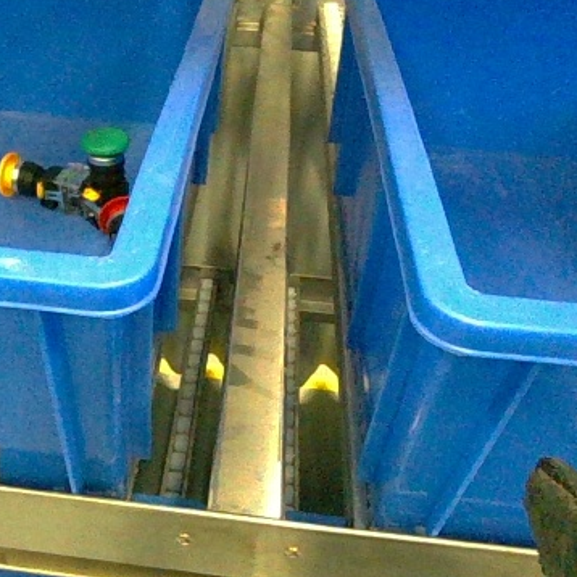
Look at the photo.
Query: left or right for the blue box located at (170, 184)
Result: left
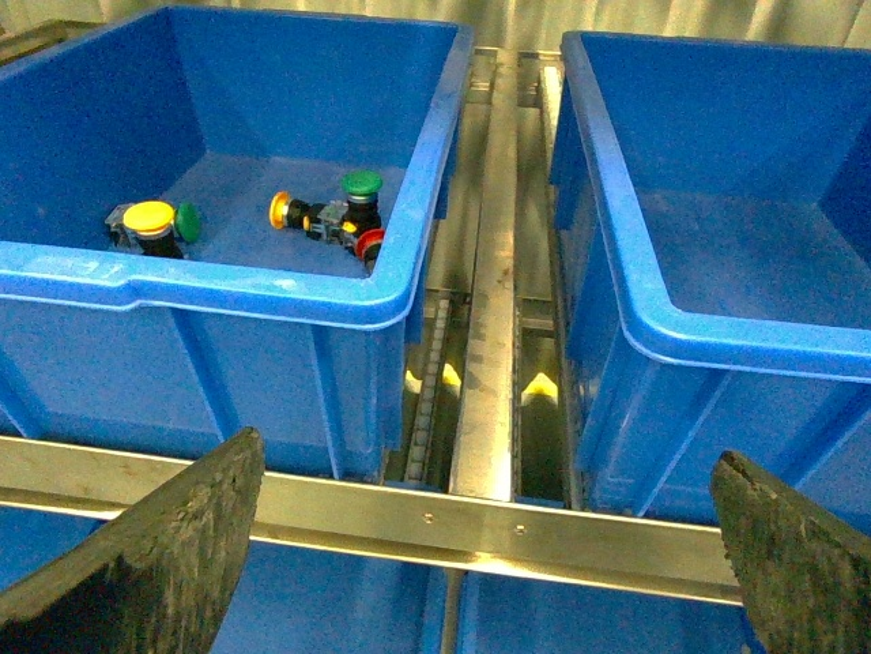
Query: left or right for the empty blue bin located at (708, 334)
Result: right
